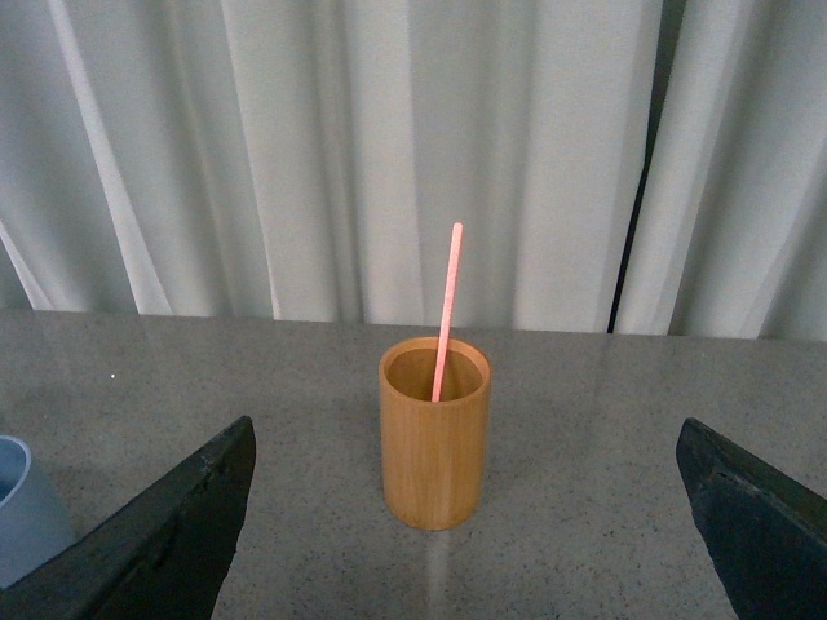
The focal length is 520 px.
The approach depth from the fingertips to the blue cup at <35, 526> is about 14 centimetres.
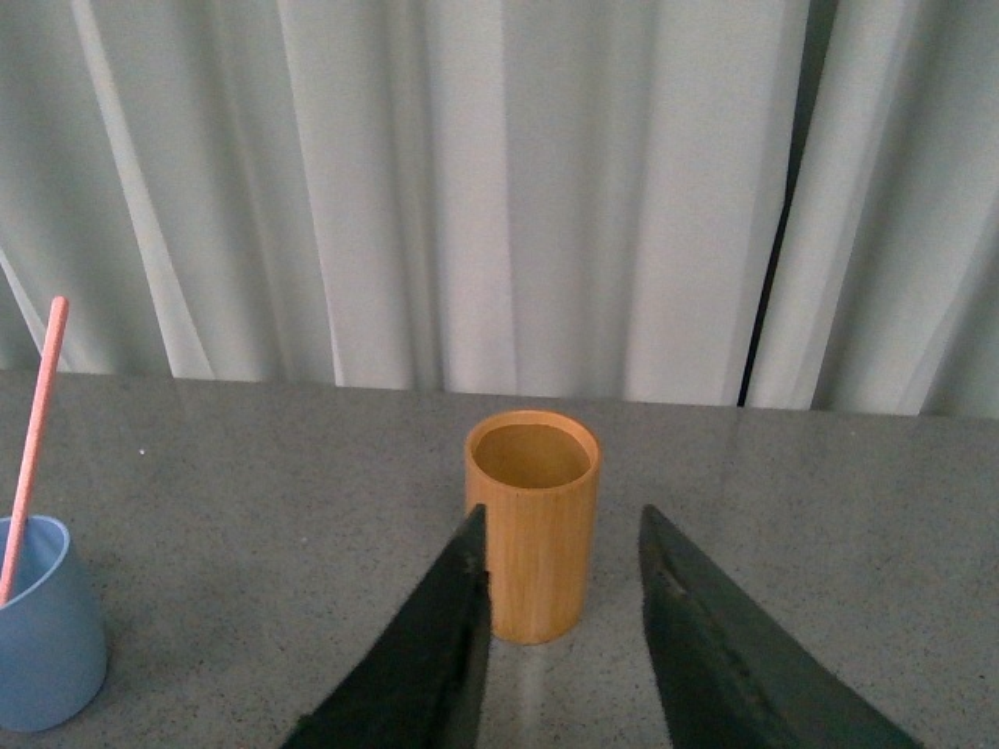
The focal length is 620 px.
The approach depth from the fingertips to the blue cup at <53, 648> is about 14 centimetres.
